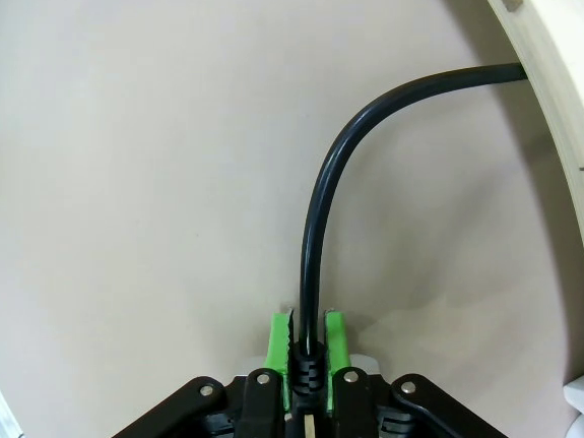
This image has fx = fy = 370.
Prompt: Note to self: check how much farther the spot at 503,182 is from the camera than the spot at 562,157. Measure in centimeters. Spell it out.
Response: four centimetres

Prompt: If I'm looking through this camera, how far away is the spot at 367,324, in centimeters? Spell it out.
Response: sixteen centimetres

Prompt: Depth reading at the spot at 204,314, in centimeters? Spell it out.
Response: seventeen centimetres

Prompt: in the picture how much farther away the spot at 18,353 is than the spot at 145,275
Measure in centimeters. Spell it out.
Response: three centimetres

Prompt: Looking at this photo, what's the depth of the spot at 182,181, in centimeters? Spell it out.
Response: seventeen centimetres

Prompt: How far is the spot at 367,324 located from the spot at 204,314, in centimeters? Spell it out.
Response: eight centimetres

